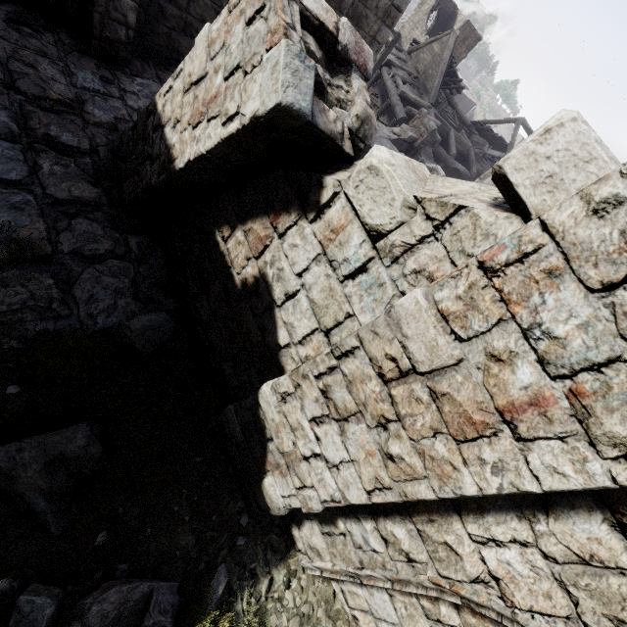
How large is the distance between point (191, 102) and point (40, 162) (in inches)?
133

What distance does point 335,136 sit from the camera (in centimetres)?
286

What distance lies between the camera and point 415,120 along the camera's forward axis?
15875 mm

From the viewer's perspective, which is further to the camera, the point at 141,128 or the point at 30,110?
the point at 30,110

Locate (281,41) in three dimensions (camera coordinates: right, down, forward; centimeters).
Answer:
(-24, -202, 232)

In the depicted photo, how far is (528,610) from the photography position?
85.7 inches

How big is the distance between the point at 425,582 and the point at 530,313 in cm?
257

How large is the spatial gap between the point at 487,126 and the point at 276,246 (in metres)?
33.5

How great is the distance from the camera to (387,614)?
3496mm

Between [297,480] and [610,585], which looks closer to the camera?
[610,585]

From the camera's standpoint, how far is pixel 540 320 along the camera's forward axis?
1.59 m

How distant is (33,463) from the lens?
300cm

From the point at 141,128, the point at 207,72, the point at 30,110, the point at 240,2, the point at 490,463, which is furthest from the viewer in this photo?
the point at 30,110

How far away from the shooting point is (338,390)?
2646 mm

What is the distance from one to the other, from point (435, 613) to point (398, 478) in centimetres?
190

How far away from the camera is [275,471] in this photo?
3520mm

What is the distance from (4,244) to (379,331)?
16.7 ft

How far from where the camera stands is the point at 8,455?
296 cm

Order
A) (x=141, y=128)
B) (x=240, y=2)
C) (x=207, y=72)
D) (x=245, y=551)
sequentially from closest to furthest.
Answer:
(x=240, y=2) < (x=207, y=72) < (x=245, y=551) < (x=141, y=128)

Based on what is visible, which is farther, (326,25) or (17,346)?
(17,346)

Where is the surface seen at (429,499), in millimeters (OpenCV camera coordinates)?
(822, 1314, 2219)

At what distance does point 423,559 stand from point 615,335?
8.09 feet

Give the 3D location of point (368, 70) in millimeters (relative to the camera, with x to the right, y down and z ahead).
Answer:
(593, -2610, 3361)
